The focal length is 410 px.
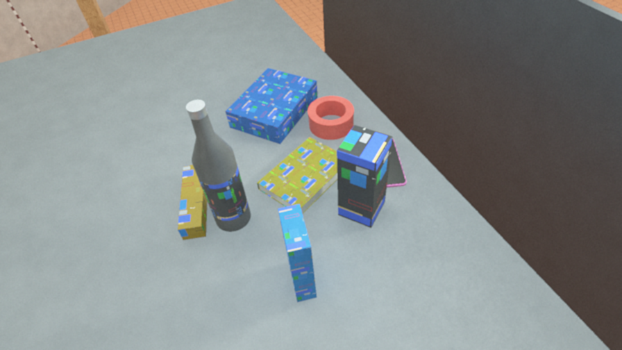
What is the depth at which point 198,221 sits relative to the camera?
0.833 metres

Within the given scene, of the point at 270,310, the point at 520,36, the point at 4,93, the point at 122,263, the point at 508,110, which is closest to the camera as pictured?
the point at 270,310

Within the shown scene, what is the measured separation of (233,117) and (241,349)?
1.844 ft

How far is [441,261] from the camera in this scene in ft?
2.568

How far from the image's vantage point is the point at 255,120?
1.004 metres

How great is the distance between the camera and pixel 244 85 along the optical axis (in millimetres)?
1198

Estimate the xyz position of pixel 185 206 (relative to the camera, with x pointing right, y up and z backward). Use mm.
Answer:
(-261, -66, -860)

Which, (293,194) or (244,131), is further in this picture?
(244,131)

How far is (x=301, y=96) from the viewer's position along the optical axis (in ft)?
3.463

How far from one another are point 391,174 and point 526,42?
1.326ft

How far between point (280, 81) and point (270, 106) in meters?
0.106

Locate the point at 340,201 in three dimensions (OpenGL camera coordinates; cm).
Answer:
(5.9, -5.4, -83.0)

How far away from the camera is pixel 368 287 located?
2.481ft

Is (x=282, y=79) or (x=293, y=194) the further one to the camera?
(x=282, y=79)

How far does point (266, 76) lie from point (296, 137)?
0.692ft

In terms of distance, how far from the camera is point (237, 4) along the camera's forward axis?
1.545 m

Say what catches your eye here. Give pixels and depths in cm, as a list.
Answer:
- box [363, 174]: 73.6 cm

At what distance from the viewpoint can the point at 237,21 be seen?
145.6 centimetres
